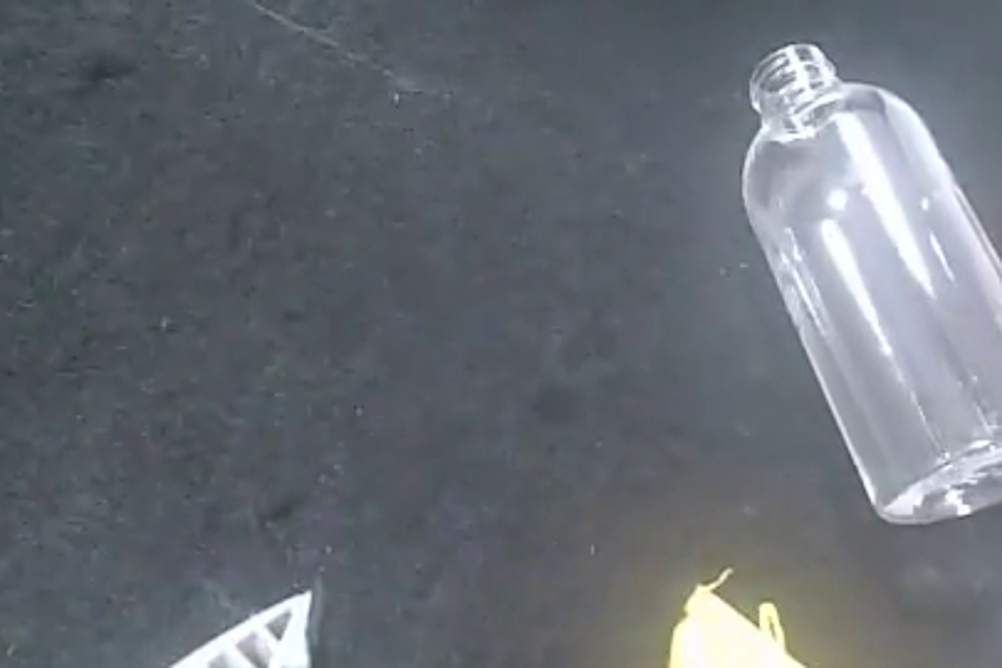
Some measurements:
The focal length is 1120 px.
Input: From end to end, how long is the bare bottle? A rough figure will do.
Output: 107 mm.
